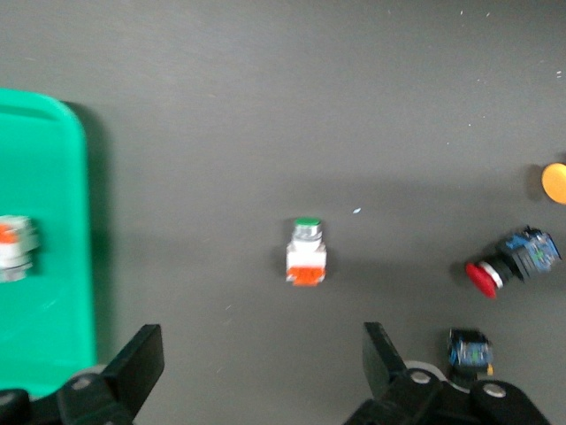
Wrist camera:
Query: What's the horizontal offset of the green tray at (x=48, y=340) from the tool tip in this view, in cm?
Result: 26.7 centimetres to the left
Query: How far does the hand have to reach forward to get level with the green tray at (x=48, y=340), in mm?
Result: 223 millimetres
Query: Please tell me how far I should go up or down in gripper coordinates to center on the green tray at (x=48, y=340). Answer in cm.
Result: 10.2 centimetres down
